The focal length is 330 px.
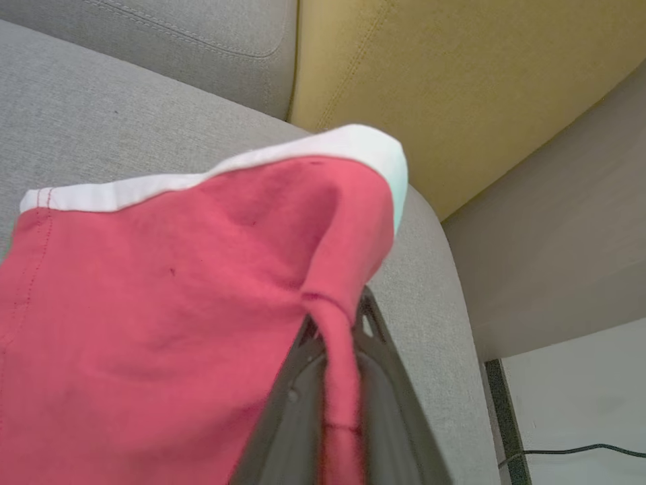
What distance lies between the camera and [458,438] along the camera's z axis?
221 millimetres

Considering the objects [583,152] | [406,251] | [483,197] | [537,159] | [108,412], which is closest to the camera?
[108,412]

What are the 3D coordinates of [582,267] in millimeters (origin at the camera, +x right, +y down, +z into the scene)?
(306, 29, 372)

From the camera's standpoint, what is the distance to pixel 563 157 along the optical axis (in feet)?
1.376

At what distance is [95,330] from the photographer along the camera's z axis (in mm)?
160

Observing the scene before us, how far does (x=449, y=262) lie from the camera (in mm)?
354

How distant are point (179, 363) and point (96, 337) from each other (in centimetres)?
4.4

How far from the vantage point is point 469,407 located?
244 millimetres

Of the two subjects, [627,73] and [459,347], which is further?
[627,73]

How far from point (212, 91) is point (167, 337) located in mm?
339

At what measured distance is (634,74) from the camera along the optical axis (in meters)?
0.358

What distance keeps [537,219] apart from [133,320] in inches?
18.75

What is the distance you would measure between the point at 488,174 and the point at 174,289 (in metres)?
0.436

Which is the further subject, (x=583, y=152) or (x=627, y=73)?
(x=583, y=152)

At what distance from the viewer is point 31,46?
245 millimetres

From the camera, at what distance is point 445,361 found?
26.0 centimetres

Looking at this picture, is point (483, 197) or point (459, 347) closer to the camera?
point (459, 347)

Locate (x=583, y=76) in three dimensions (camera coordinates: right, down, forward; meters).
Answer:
(0.272, -0.175, 0.341)

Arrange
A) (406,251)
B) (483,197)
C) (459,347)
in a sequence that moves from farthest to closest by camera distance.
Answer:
1. (483,197)
2. (406,251)
3. (459,347)

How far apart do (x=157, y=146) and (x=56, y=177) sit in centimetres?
6.6

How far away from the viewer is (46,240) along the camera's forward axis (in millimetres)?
179

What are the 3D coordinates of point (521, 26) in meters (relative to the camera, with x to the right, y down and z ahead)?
(0.182, -0.198, 0.306)

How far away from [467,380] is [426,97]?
11.41 inches
